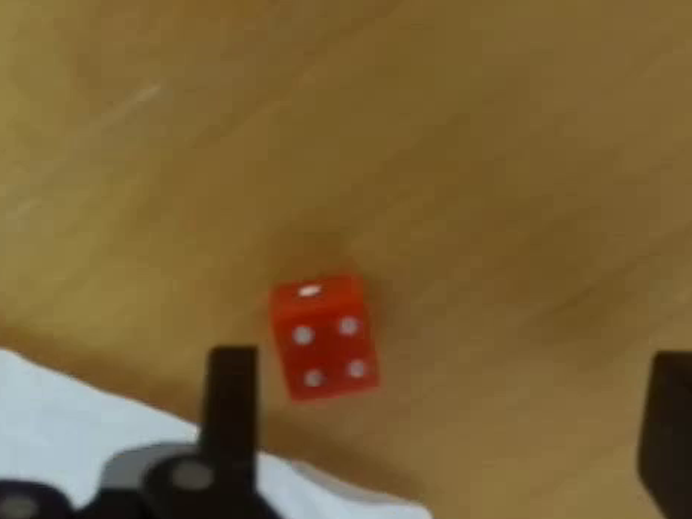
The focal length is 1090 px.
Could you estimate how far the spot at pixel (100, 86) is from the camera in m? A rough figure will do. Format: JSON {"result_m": 0.17}
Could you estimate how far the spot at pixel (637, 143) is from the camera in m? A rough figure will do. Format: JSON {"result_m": 0.18}
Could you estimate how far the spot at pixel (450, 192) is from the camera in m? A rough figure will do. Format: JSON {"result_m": 0.18}
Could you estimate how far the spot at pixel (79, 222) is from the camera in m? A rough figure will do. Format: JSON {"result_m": 0.18}
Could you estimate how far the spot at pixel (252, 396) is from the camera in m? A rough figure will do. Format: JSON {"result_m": 0.14}
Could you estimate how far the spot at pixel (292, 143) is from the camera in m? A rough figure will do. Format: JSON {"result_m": 0.17}
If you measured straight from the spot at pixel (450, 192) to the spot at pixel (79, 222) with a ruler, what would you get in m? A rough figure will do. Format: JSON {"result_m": 0.06}
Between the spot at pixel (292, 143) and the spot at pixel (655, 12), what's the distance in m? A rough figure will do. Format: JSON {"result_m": 0.06}
